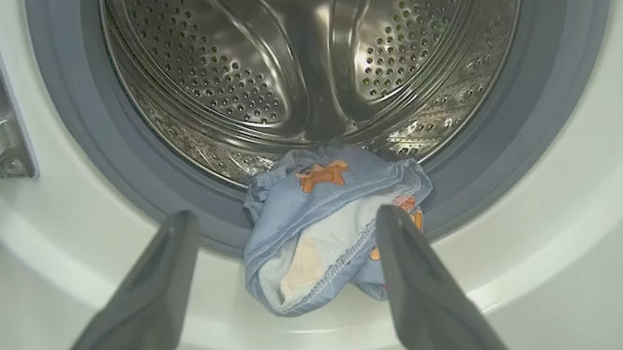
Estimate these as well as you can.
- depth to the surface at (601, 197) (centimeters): 32.4
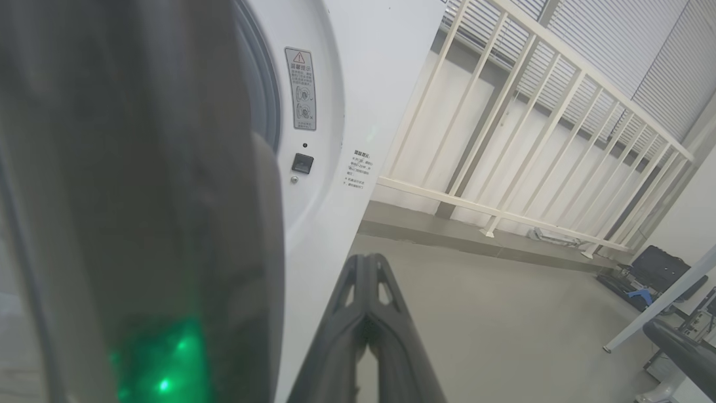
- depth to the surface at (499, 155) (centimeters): 138.1
